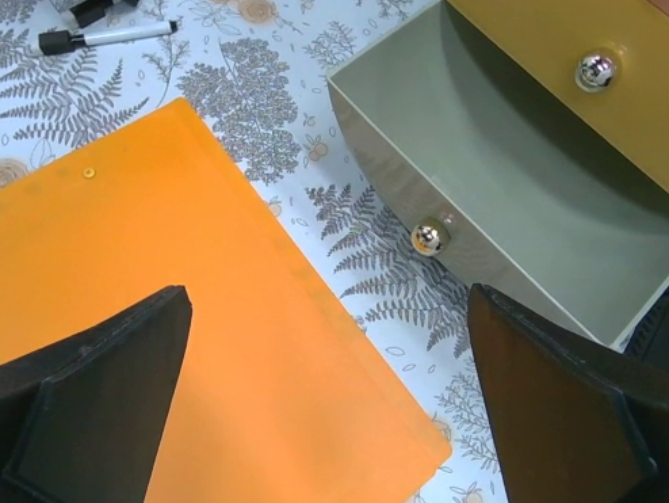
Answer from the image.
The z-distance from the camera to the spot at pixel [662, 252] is 31 cm.
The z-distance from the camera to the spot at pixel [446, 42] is 35 cm.
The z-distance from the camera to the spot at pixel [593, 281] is 32 cm.
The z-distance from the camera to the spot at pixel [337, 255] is 37 cm.
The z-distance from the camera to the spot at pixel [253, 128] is 40 cm.
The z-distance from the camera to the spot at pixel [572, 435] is 9 cm.
